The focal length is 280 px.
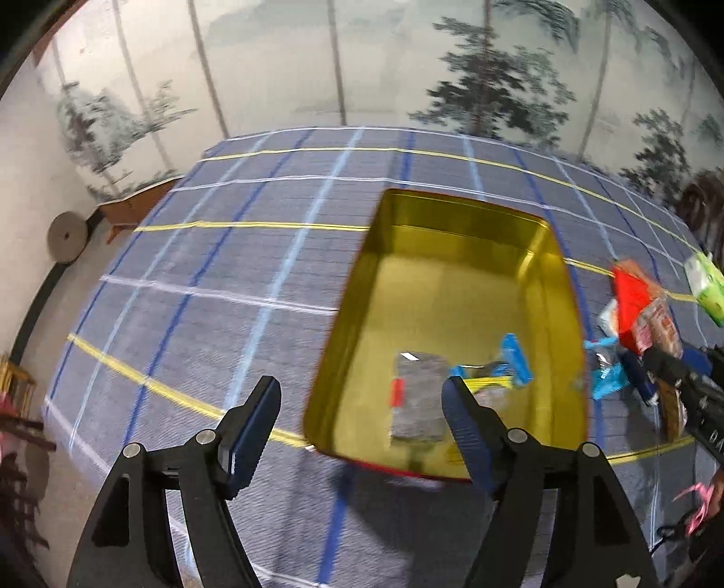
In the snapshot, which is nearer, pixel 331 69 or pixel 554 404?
pixel 554 404

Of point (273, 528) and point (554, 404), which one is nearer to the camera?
point (273, 528)

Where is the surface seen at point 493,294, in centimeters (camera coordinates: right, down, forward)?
(12.2, -1.2, 23.6)

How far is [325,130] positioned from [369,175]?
0.23 metres

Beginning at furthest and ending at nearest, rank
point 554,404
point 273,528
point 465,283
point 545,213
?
point 545,213 → point 465,283 → point 554,404 → point 273,528

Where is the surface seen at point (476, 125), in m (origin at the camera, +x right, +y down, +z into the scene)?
(0.406, -0.639, 0.763)

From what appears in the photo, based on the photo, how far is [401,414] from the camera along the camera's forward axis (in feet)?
0.52

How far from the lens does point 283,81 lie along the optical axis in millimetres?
734

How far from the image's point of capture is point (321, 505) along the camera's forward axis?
0.493ft

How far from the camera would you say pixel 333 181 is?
0.36 m

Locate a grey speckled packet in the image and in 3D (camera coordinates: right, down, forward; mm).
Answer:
(416, 399), at (34, 56, 162)

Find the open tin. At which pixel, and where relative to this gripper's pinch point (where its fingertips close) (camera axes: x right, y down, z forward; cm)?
[458, 290], offset (8.8, -5.0, 11.1)

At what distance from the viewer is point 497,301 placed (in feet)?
0.76

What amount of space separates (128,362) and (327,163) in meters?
0.39

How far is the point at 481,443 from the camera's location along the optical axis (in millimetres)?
72

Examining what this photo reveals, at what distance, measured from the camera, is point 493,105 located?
0.68 meters

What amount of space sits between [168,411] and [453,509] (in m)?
0.24

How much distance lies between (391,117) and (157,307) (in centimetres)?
96.5

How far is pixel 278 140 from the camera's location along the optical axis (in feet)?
1.55
